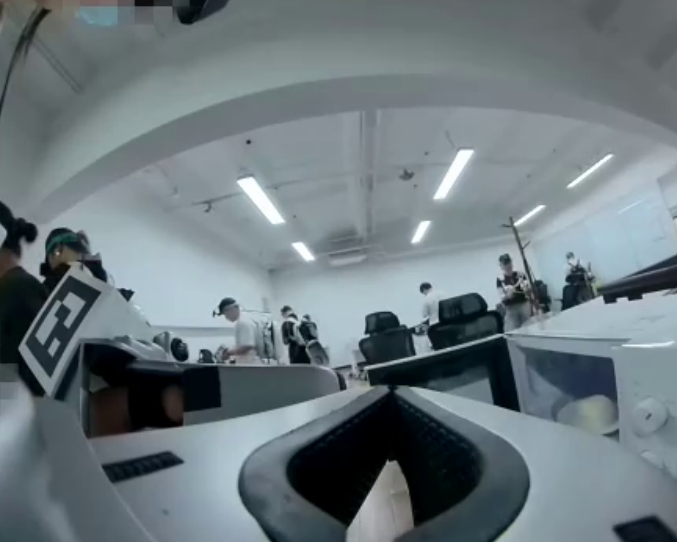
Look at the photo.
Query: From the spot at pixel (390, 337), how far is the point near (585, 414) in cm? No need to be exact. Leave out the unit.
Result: 186
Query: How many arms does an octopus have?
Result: An octopus has eight arms.
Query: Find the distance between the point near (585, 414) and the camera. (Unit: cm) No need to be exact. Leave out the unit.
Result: 27
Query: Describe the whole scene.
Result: This is a wide-angle view of a white room with long ceiling lights and several people standing around, some wearing headgear or gear on their backs. Two black office chairs stand in the middle, and a white appliance with an open door, which looks like a microwave, is on the right. A black-and-white square marker is on the left, and part of a pale device with a dark opening fills the foreground.
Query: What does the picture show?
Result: It shows a distorted wide-angle view of a bright white room with several people, black office chairs and a white appliance with its door open.
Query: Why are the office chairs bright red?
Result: The office chairs aren't red; they're black.
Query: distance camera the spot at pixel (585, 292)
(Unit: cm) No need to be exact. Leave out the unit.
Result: 229
